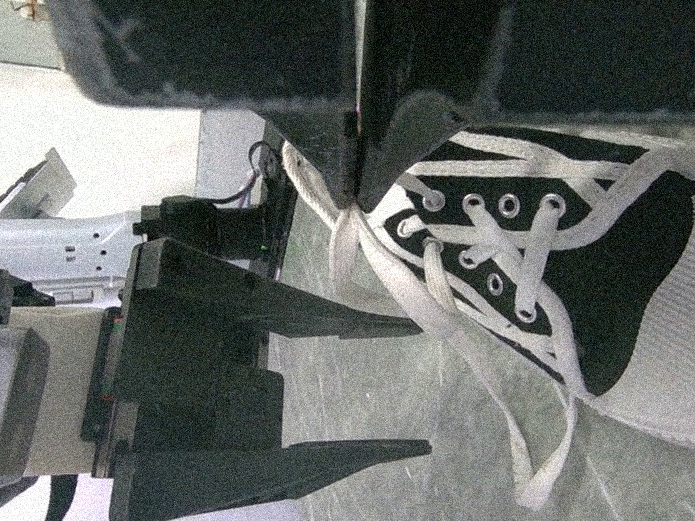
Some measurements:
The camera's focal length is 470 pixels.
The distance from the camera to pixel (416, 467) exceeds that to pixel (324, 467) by 13.7 centimetres.
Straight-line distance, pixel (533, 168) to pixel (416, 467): 23.7 centimetres.
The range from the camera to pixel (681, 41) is 3.1 centimetres.
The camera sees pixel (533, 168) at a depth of 15.7 centimetres.
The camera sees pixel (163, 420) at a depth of 17.5 centimetres.
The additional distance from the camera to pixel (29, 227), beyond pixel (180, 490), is 28.2 centimetres.
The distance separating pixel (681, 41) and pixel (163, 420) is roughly 18.6 centimetres.
